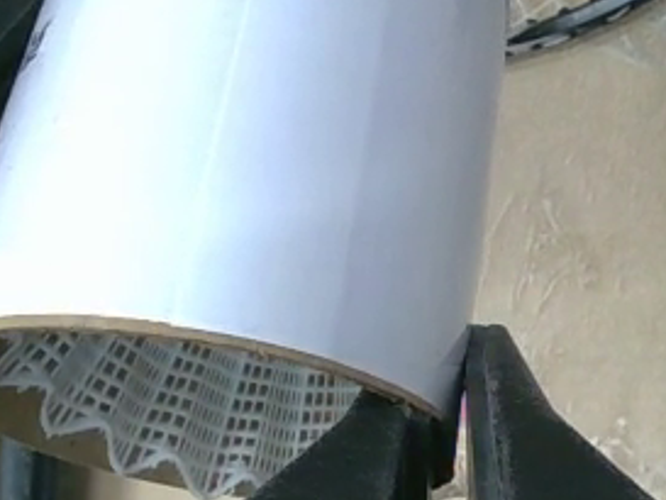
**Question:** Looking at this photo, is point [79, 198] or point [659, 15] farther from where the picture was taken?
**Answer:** point [659, 15]

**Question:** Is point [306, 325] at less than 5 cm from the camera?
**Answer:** no

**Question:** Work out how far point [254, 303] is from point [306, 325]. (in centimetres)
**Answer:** approx. 0.6 cm

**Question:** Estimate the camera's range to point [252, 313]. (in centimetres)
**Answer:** approx. 10.6 cm

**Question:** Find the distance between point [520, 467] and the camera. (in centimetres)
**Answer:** approx. 9.2 cm

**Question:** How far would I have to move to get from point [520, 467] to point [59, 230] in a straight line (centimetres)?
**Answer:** approx. 5.3 cm

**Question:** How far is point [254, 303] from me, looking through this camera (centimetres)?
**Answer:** approx. 10.6 cm

